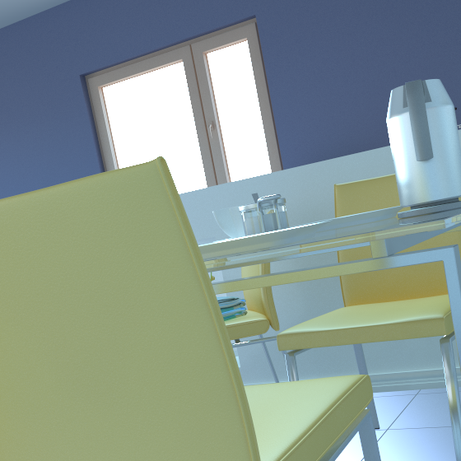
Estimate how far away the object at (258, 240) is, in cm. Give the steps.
Opposite edges: (201, 254), (330, 229)
Physical size: about 20.3 cm
Apparent size = sqrt((330 - 201)^2 + (254 - 229)^2) = 131 px
Focal length: about 730 px
Depth = focal length * physical size / apparent size = 730 * 20.3 / 131 = 113.1 cm
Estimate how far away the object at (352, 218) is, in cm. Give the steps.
Opposite edges: (288, 230), (398, 212)
Physical size: about 23.2 cm
Apparent size = sqrt((398 - 288)^2 + (230 - 212)^2) = 111 px
Depth = focal length * physical size / apparent size = 730 * 23.2 / 111 = 152.6 cm
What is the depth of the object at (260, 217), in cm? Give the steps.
Opposite edges: (242, 219), (286, 210)
Physical size: about 8.5 cm
Apparent size = sqrt((286 - 242)^2 + (219 - 210)^2) = 45 px
Depth = focal length * physical size / apparent size = 730 * 8.5 / 45 = 137.9 cm
